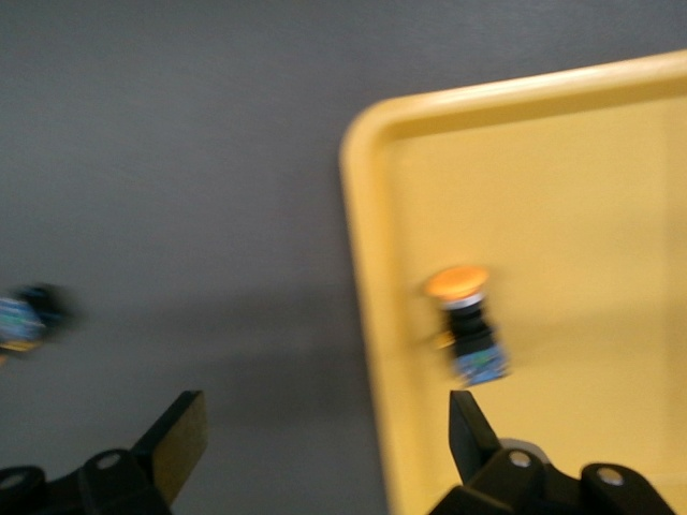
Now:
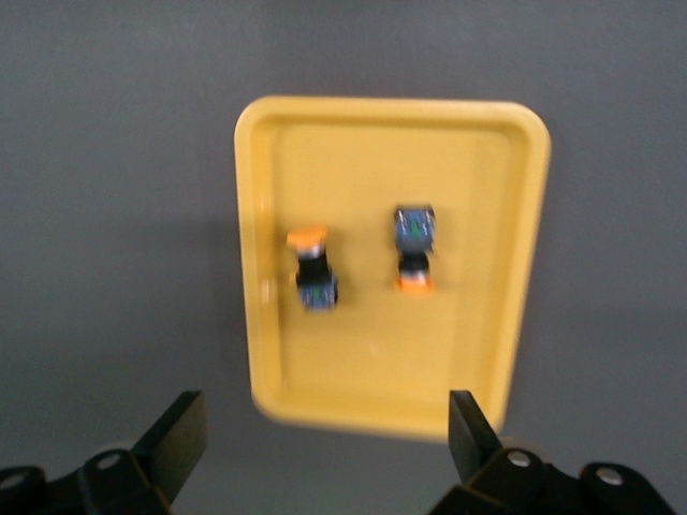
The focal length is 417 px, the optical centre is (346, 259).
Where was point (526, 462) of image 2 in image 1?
on the gripper
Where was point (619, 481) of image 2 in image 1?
on the gripper
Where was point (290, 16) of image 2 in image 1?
[393, 0]
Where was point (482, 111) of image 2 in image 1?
out of view
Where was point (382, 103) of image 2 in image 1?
[547, 80]
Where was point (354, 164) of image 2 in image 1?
[502, 174]
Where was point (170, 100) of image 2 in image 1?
[241, 137]
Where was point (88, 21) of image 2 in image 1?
[127, 60]
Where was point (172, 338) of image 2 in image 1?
[271, 455]
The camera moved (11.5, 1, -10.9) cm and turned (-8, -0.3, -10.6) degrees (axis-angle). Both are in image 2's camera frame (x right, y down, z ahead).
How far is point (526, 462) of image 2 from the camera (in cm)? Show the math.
Same point in image 1: it moves with the camera, so can't triangulate
Depth ≈ 10.1 cm
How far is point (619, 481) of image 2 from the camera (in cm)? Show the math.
Same point in image 1: it moves with the camera, so can't triangulate
Depth ≈ 9.3 cm
